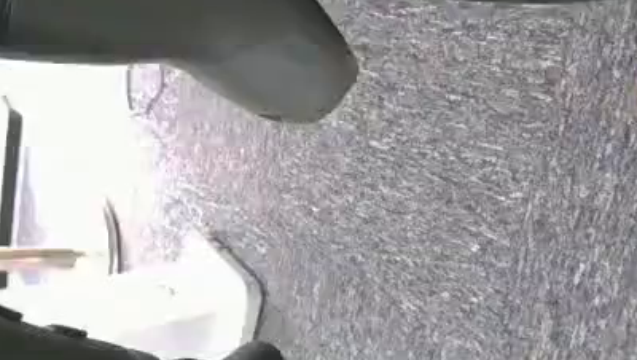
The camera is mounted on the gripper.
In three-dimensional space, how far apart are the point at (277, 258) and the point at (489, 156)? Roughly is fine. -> 2 ft.
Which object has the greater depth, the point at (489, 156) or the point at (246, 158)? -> The point at (246, 158).
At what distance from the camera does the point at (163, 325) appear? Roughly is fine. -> 4 ft.
